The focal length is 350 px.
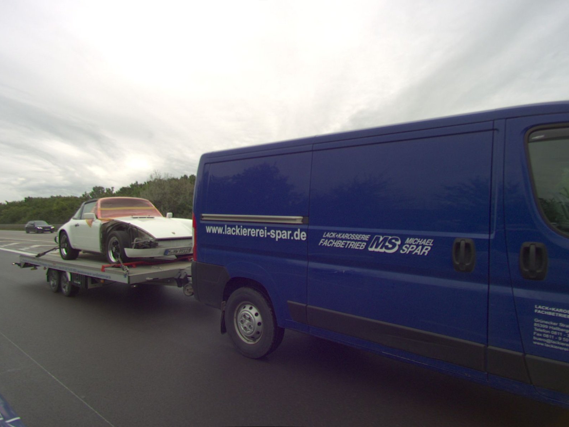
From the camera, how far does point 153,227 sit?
187 inches

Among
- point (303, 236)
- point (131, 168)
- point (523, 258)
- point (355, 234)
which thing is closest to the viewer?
point (523, 258)

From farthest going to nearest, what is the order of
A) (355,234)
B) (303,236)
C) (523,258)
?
(303,236) > (355,234) > (523,258)

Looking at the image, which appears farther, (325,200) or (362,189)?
(325,200)

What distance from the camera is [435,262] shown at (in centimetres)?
258

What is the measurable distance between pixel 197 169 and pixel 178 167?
37 cm

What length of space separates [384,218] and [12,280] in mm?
9774

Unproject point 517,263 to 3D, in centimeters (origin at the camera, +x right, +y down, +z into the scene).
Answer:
(151, 31, 240)

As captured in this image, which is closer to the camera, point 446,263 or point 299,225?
point 446,263

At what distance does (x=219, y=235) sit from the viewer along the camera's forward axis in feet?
12.8

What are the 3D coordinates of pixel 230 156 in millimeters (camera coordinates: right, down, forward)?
(-603, -611, 3894)

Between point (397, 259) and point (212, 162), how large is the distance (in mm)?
2339

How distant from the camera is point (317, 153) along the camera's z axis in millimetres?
3238

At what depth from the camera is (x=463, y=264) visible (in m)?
2.48

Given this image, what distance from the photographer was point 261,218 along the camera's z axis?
141 inches

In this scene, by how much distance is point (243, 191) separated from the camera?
3746 mm

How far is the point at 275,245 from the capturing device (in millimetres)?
3388

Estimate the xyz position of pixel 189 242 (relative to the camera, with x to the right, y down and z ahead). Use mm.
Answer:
(-1148, 337, 4219)

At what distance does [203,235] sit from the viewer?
4078 mm

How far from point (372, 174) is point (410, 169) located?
1.79 metres

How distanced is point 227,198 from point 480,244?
7.97 ft

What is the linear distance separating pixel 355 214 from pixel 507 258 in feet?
3.36

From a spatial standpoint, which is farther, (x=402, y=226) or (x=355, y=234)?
(x=355, y=234)
